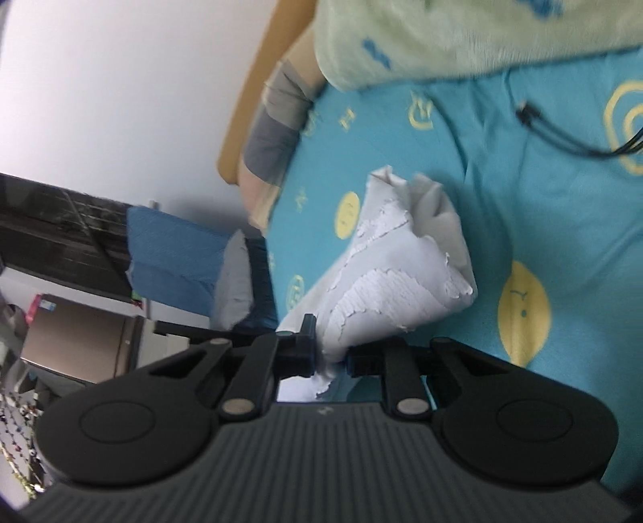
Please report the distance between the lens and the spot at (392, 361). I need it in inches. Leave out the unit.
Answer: 3.1
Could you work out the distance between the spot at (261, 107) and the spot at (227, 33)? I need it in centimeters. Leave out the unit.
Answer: 43.3
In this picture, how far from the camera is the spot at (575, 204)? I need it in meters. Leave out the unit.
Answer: 0.158
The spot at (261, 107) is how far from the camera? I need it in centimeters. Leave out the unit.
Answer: 76.9
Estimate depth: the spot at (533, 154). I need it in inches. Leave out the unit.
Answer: 7.8
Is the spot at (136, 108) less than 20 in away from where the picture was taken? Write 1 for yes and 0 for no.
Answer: 0
